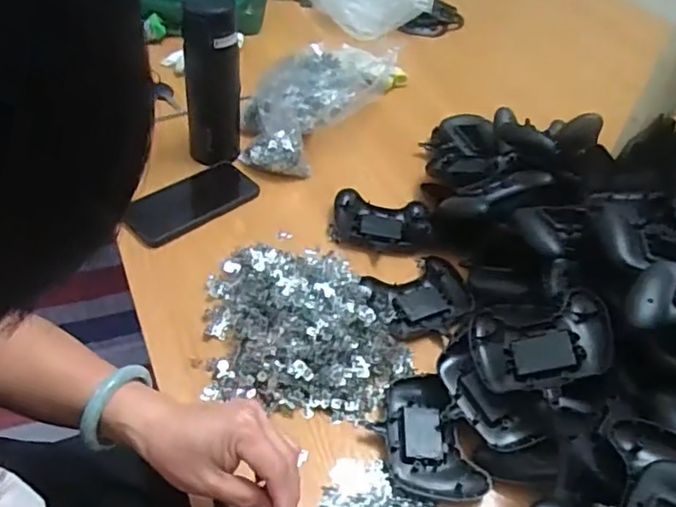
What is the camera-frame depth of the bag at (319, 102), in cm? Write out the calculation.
Edges: (266, 172), (389, 50)
True size across the view ~ 26.8 cm
Apparent size = sqrt((389 - 266)**2 + (172 - 50)**2) = 173 px
Focal length ~ 610 px
Distance from the camera = focal length * true size / apparent size = 610 * 26.8 / 173 = 94.5 cm
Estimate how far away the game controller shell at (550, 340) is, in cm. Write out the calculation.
Edges: (471, 355), (612, 327)
True size across the view ~ 13.8 cm
Apparent size = sqrt((612 - 471)**2 + (355 - 327)**2) = 144 px
Distance from the camera = focal length * true size / apparent size = 610 * 13.8 / 144 = 58.5 cm
